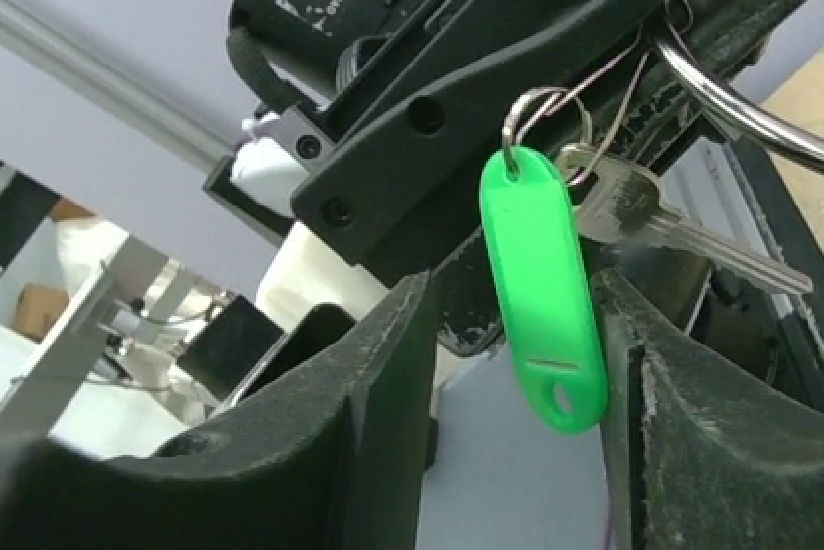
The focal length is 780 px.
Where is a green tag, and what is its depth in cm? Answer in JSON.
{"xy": [525, 209], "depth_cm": 12.6}
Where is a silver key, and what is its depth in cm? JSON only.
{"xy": [622, 209], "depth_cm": 15.6}
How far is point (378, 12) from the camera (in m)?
0.250
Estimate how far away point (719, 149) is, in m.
0.670
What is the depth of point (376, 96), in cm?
19.6
